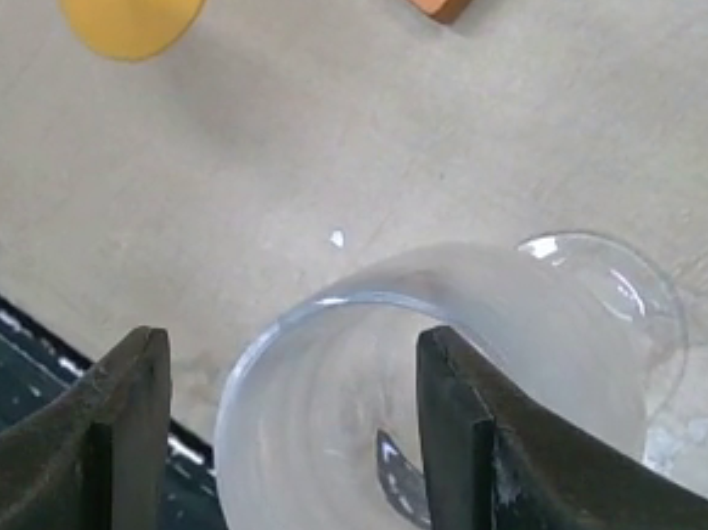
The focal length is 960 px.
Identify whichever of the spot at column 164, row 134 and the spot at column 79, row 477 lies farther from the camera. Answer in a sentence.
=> It would be the spot at column 164, row 134.
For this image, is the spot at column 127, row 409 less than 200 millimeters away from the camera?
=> yes
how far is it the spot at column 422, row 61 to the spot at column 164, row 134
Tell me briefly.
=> About 108 millimeters, straight-line.
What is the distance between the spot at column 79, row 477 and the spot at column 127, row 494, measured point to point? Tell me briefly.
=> Looks like 18 millimeters.
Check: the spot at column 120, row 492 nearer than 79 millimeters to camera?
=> no
